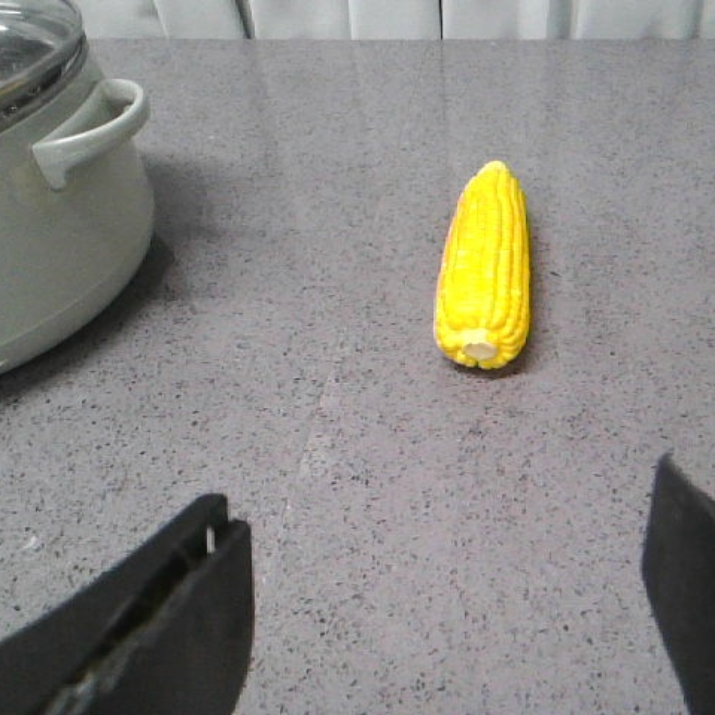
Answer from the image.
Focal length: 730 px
To keep away from the pot side handle, should the gripper head left or head right? Return JSON.

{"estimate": "right"}

To get the corn over to the lid, would it have to go right or left in the image? Return JSON.

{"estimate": "left"}

Which direction on screen, down or up, brings the pot side handle to the corn? Return JSON.

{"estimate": "down"}

Up or down: which image direction moves the gripper toward the lid? Return JSON.

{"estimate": "up"}

